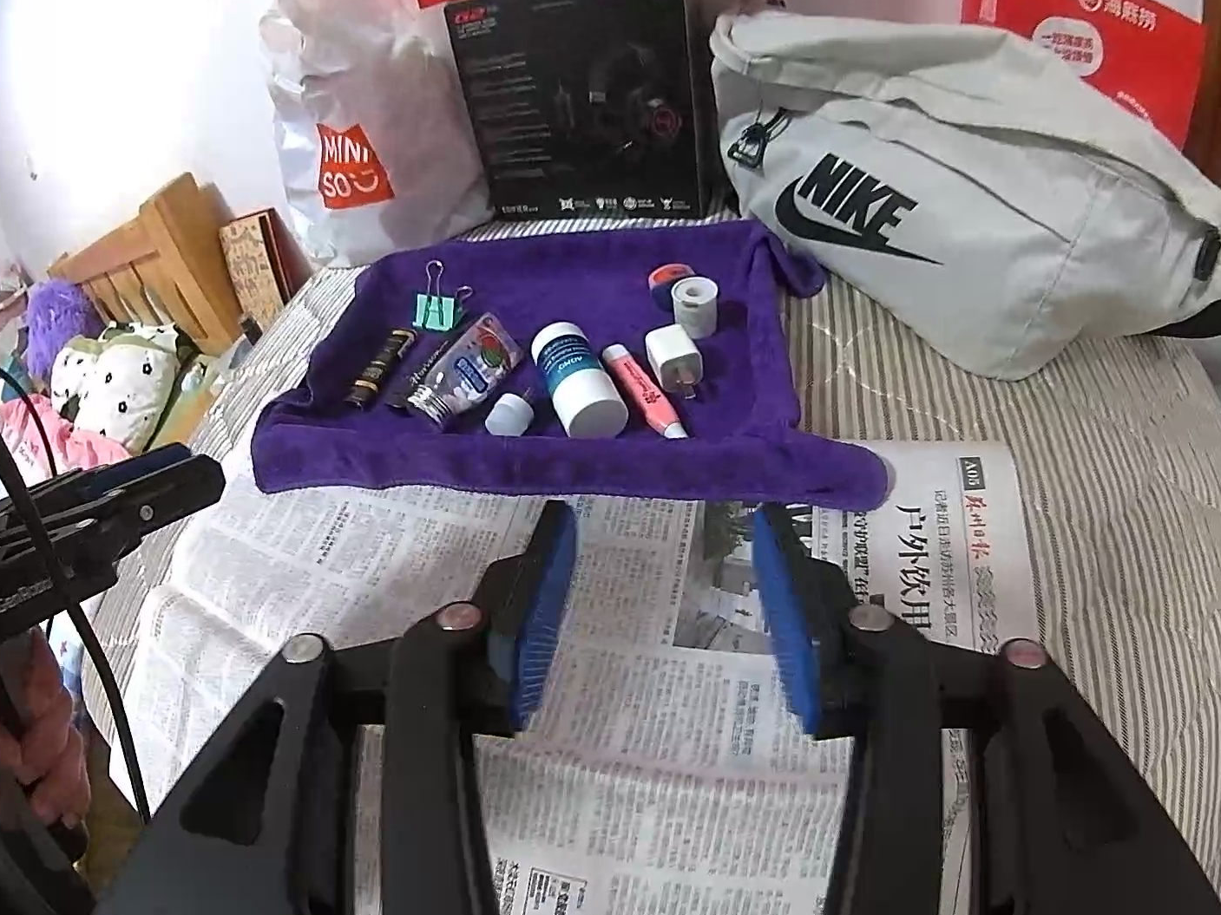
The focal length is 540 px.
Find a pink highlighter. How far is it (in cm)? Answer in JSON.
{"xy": [644, 389], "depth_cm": 31.4}
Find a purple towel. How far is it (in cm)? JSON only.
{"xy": [523, 467], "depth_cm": 27.5}
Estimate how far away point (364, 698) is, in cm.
6.2
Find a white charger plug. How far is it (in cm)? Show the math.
Position in the image: (671, 353)
Endpoints: (659, 328), (692, 394)
Apparent size = √((692 − 659)² + (394 − 328)²) = 74 px
Actual size ≈ 4.5 cm
Depth = focal length × actual size / apparent size = 540 × 4.5 / 74 = 32.8 cm
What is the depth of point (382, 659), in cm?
6.9
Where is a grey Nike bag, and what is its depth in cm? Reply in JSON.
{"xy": [959, 180], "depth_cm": 26.4}
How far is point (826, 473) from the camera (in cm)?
24.9
